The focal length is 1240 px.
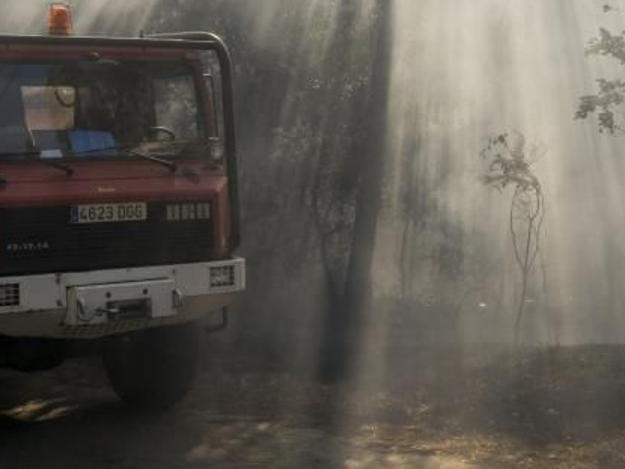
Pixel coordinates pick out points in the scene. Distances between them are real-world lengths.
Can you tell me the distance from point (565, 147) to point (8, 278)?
10.6 m

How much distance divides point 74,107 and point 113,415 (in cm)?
265

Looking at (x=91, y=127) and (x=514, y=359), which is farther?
(x=514, y=359)

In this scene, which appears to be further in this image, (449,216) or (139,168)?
(449,216)

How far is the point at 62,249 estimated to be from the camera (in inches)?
308

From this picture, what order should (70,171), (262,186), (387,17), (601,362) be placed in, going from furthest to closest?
1. (262,186)
2. (387,17)
3. (601,362)
4. (70,171)

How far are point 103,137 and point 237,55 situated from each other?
5938 millimetres

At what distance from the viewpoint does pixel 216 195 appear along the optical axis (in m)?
8.56

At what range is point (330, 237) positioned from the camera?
1573 cm

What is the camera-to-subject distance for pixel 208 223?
849 cm

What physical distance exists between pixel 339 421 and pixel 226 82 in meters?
2.87

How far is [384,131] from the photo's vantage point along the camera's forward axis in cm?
1293

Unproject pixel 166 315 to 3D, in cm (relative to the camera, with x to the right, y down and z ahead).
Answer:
(-96, 54, 816)

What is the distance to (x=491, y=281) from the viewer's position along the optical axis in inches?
699

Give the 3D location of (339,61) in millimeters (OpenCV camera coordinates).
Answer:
(301, -1957, 14051)

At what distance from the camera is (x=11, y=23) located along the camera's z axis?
16.7 m

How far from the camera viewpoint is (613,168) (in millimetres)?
16552

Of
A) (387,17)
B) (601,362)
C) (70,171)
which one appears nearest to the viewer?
(70,171)

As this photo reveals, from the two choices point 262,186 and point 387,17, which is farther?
point 262,186

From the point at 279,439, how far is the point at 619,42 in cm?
488

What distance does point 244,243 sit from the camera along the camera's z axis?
15.3 metres

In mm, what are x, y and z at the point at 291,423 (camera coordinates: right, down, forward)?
(-171, 1452, 9686)

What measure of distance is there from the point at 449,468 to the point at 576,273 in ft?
34.1
